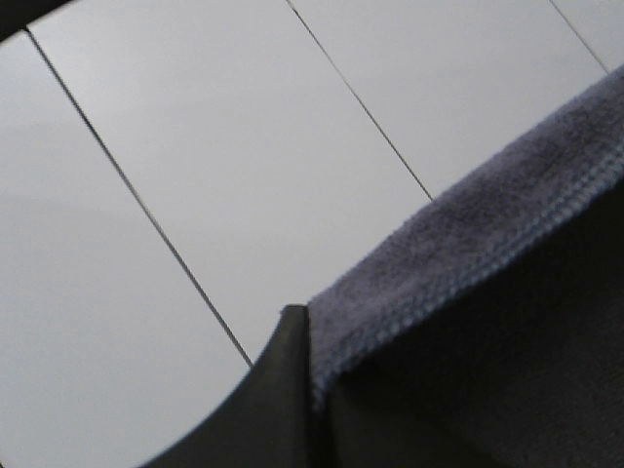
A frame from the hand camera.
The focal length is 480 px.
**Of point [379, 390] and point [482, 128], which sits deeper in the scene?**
Point [482, 128].

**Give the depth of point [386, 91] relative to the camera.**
81.3 centimetres.

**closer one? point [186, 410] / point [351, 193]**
Point [186, 410].

